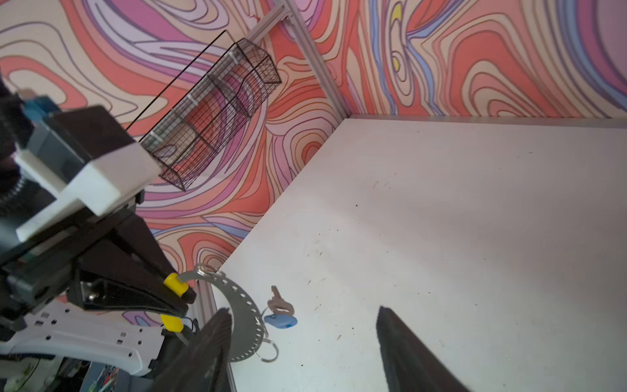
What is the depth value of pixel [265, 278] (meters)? Roughly 0.563 meters from the viewpoint.
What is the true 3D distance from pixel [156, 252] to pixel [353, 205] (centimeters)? roughly 43.3 centimeters
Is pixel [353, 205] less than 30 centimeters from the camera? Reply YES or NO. NO
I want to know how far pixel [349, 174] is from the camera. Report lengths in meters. Depth: 0.613 meters.
